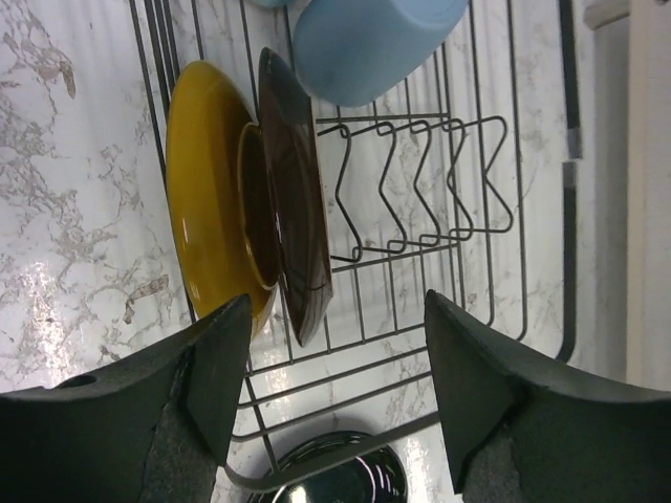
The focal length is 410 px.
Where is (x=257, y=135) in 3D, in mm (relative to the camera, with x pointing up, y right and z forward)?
(59, -42, 206)

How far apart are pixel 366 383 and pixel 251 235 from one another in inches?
8.48

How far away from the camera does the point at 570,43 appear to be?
26.1 cm

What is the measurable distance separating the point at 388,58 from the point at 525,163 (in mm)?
248

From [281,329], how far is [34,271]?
0.16 metres

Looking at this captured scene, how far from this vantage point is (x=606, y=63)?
0.45 meters

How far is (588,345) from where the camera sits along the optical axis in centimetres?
48.2

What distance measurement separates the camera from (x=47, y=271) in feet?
0.81

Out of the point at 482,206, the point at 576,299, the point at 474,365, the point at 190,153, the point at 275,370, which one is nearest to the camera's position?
the point at 474,365

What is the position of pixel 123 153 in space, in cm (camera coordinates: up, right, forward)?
(6.4, -13.9, 26.0)

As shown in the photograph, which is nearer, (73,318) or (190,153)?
(190,153)

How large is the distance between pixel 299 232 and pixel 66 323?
0.18m

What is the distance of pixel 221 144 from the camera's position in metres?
0.17

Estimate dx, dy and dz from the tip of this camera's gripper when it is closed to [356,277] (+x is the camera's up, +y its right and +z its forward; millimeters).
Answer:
(-1, 14, 189)

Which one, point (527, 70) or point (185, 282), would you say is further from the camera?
point (527, 70)

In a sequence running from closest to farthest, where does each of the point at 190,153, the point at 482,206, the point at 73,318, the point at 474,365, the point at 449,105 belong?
the point at 474,365
the point at 190,153
the point at 73,318
the point at 449,105
the point at 482,206

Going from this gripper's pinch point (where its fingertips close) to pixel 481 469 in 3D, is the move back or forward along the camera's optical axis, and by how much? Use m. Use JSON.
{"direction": "back", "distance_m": 0.060}

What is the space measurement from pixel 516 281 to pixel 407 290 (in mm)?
134

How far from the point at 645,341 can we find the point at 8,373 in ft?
1.78

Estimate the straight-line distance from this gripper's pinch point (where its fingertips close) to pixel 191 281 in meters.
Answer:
0.06

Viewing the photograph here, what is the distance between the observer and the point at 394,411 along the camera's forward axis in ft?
1.21

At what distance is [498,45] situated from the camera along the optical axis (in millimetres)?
384

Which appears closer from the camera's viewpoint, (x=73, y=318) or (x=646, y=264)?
(x=73, y=318)

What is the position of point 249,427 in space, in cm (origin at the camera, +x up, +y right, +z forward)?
(-13.3, -7.1, 31.2)

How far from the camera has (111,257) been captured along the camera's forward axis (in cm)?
26.3

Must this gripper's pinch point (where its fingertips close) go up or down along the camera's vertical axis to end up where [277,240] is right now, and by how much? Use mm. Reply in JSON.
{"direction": "up", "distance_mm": 24}

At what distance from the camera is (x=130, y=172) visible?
263 mm
